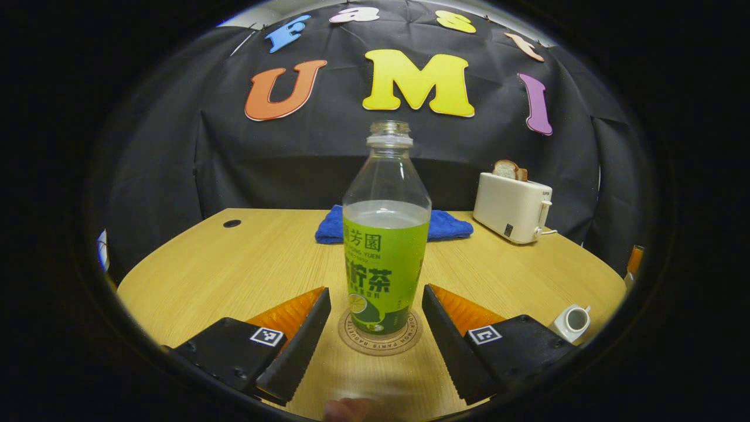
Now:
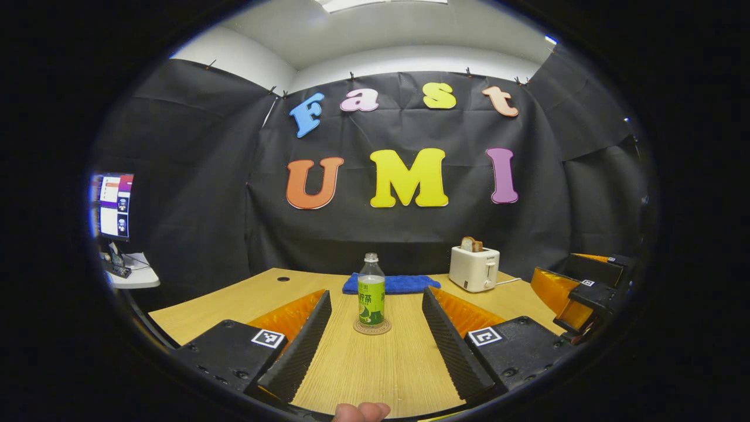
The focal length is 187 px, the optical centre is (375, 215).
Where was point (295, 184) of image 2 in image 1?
[257, 95]
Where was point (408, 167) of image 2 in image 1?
[419, 68]
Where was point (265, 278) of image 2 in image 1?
[211, 224]
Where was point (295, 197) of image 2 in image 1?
[256, 109]
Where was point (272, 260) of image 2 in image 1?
[228, 199]
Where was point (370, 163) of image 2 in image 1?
[365, 61]
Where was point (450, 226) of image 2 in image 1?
[478, 144]
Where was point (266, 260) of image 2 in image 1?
[221, 200]
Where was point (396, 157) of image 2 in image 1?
[403, 56]
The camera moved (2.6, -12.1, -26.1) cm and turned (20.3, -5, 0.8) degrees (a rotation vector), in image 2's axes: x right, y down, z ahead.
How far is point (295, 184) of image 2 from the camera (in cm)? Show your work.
Same point in image 1: (257, 95)
Lens distortion: too large to triangulate
Depth ≈ 86.7 cm
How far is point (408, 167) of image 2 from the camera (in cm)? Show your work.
Same point in image 1: (419, 68)
Lens distortion: too large to triangulate
Depth ≈ 81.3 cm
